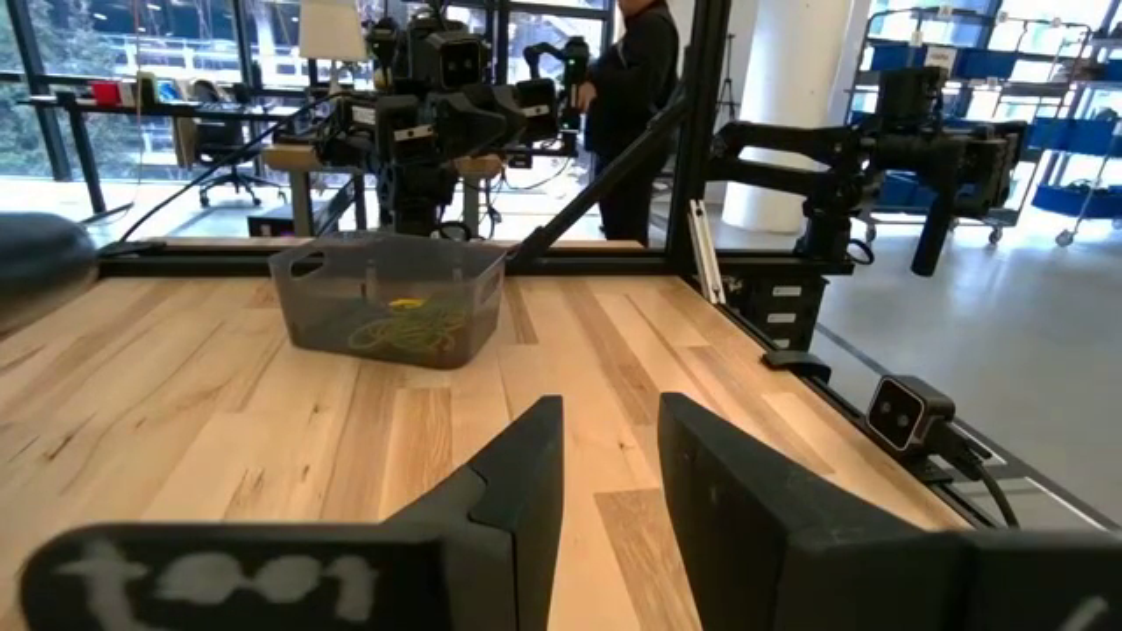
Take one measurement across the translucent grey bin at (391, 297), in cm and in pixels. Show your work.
Real size ~ 11.0 cm
Edge pixels: (377, 358), (391, 236)
Apparent size = sqrt((391 - 377)**2 + (358 - 236)**2) = 123 px
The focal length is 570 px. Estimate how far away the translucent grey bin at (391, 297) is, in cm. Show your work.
Distance from the camera = focal length * real size / apparent size = 570 * 11.0 / 123 = 51.0 cm
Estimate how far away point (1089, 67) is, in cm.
379.0
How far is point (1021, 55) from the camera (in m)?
3.817
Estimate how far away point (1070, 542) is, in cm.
3.7
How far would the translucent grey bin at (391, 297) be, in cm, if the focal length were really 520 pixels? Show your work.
Distance from the camera = focal length * real size / apparent size = 520 * 11.0 / 123 = 46.5 cm
